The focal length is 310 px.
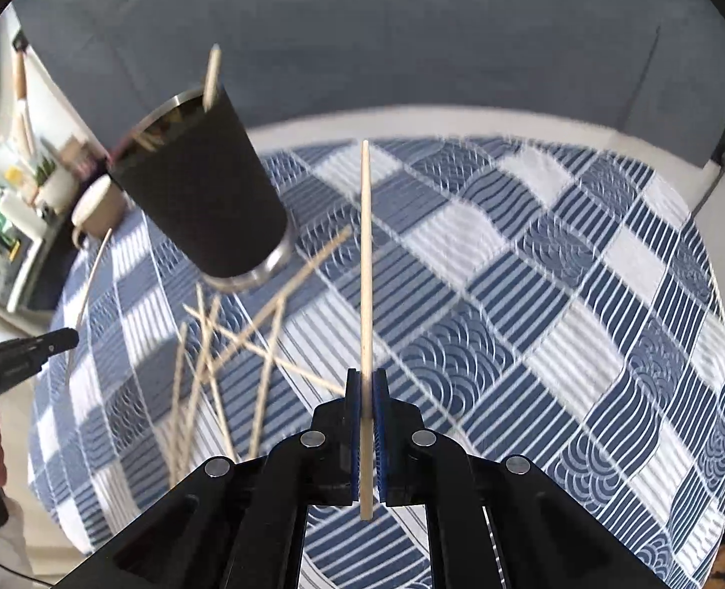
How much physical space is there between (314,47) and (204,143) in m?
0.247

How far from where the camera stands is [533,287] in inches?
9.14

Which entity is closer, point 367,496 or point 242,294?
point 367,496

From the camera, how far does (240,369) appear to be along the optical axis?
24.2 centimetres

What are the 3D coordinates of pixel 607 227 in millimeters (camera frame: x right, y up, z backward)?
(260, 73, -244)

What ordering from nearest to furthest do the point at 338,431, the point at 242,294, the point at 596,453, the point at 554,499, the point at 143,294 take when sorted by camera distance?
the point at 554,499, the point at 338,431, the point at 596,453, the point at 242,294, the point at 143,294

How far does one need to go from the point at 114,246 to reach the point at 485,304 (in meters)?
0.517

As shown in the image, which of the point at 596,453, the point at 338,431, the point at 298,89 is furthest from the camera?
the point at 298,89

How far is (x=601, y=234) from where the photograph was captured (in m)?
0.242

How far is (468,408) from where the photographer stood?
0.656 feet

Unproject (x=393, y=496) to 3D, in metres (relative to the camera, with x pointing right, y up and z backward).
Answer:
(0.008, -0.053, -0.068)

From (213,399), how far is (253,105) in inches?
15.56

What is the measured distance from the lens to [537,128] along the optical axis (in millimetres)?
331

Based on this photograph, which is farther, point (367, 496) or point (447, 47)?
point (447, 47)

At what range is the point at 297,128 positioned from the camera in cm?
40.2

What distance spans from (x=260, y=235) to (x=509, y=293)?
0.708 ft

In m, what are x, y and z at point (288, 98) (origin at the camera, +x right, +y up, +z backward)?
(-0.103, 0.277, -0.362)

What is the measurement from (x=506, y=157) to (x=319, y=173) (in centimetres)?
21.9

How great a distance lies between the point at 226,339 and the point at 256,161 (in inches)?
6.22

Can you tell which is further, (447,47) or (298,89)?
(298,89)

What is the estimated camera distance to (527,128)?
331 millimetres

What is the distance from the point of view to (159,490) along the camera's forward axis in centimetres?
19.7

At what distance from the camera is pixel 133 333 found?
28.2 centimetres
